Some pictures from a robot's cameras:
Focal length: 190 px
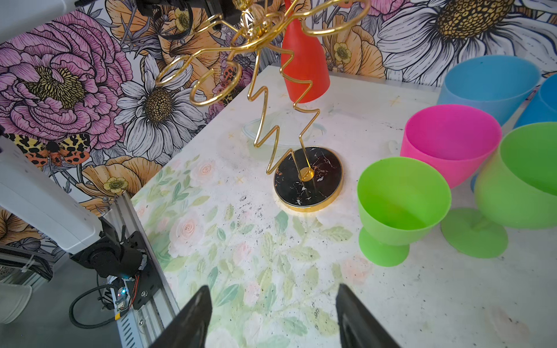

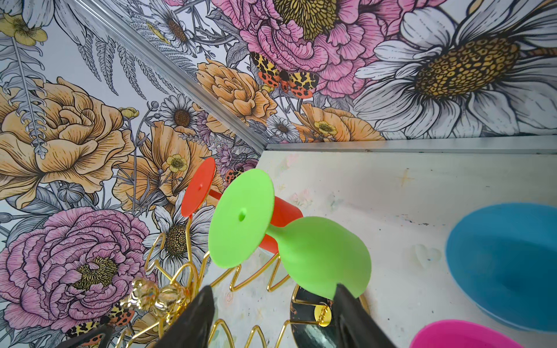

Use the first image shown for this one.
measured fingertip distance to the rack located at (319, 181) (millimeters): 339
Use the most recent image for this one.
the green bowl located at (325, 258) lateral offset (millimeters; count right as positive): +52
